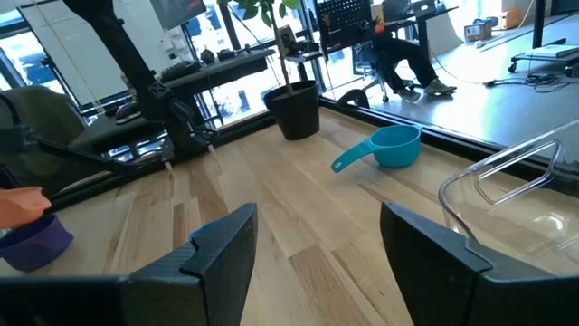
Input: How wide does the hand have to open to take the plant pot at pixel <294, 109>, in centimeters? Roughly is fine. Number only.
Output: 10
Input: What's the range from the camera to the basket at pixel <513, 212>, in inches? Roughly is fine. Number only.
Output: 12
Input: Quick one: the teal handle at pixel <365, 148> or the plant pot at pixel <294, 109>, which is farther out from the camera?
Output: plant pot
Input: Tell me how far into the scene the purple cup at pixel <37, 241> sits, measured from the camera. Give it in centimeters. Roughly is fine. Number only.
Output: 44
